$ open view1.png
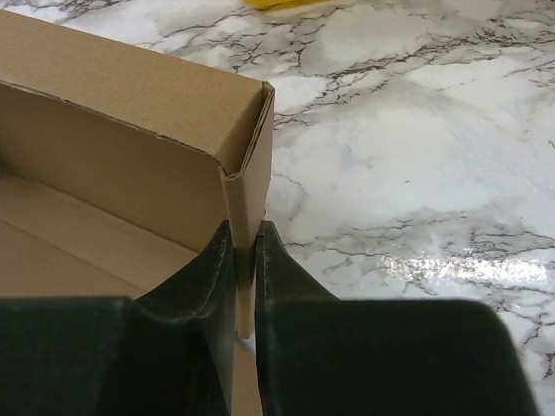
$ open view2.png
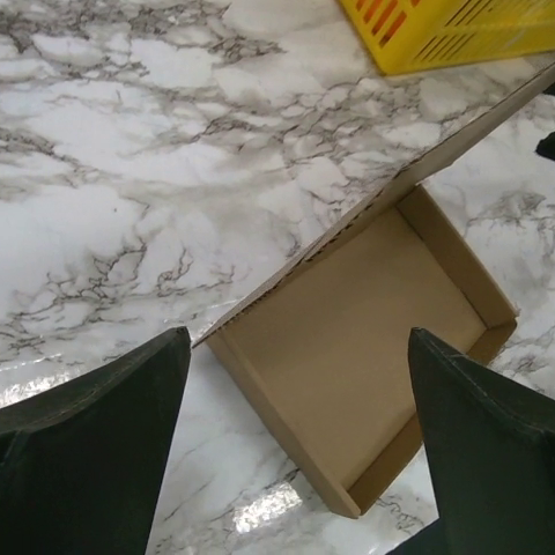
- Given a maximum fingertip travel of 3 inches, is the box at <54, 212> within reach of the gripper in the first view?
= No.
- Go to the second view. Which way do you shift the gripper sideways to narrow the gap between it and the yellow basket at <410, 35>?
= right
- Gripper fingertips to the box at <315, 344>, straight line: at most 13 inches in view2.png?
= Yes.
